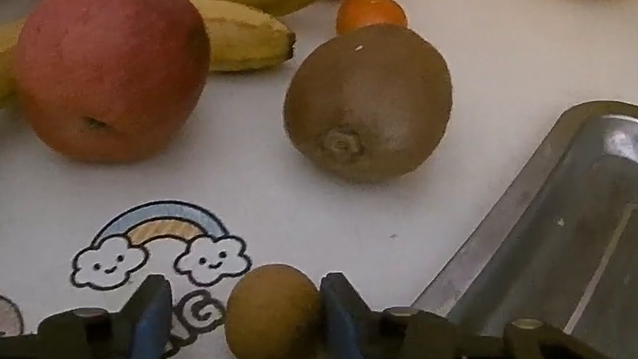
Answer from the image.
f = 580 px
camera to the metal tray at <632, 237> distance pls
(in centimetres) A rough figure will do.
Roughly 18 cm
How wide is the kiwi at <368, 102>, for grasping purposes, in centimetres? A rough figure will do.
Roughly 5 cm
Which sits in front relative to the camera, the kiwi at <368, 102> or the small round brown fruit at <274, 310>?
The small round brown fruit
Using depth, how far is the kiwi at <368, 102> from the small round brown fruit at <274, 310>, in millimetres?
Roughly 72 mm
